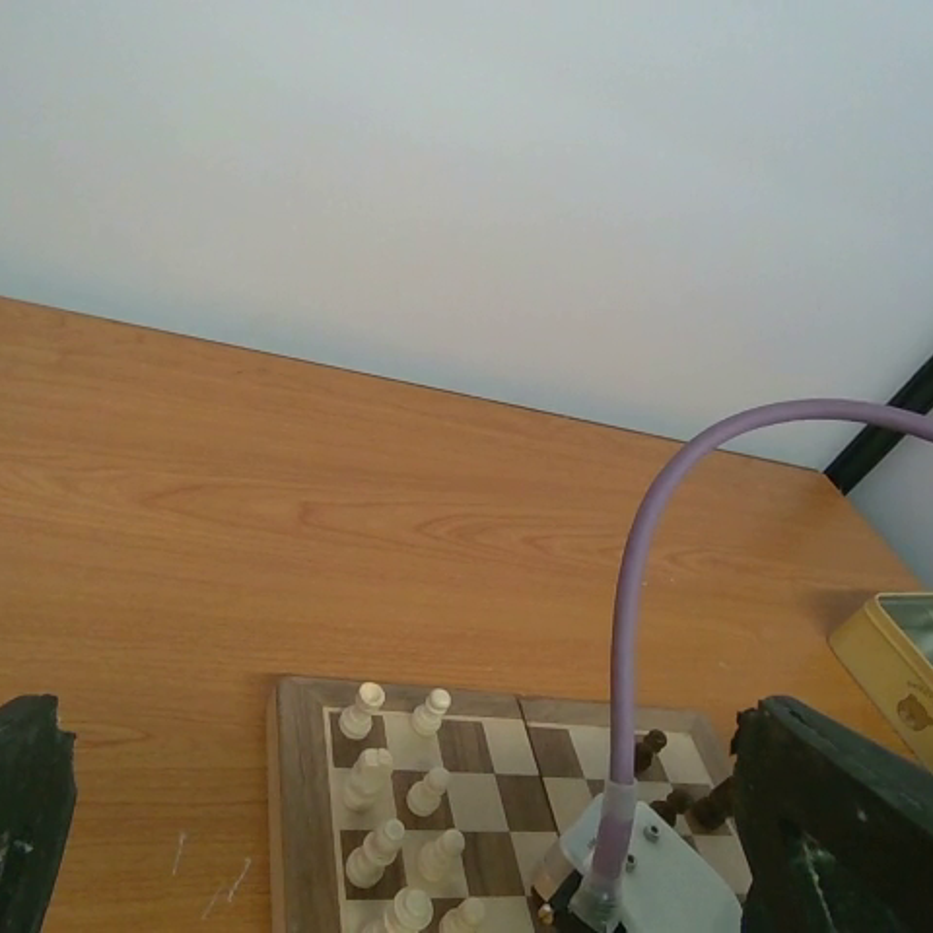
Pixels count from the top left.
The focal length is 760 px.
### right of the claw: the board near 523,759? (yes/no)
yes

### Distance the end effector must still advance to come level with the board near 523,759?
0.241 meters

